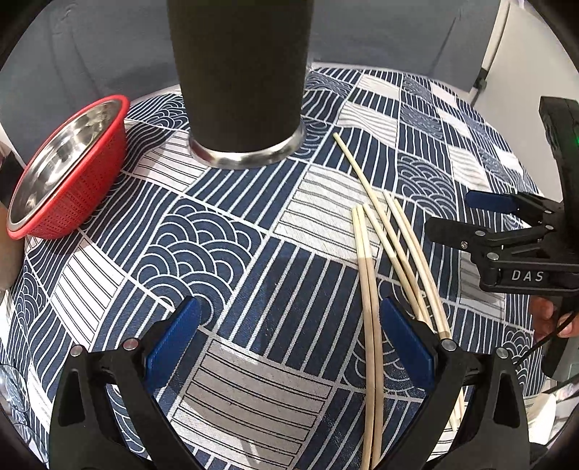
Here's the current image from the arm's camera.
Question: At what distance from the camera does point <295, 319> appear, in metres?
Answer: 0.12 m from the camera.

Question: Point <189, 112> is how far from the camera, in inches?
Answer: Depth: 6 in.

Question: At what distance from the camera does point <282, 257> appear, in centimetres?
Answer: I'd estimate 14 cm.

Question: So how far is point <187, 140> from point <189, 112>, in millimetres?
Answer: About 51 mm apart.

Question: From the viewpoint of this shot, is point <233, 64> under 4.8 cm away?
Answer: No.

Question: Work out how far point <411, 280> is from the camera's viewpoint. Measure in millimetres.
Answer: It's about 134 mm away.

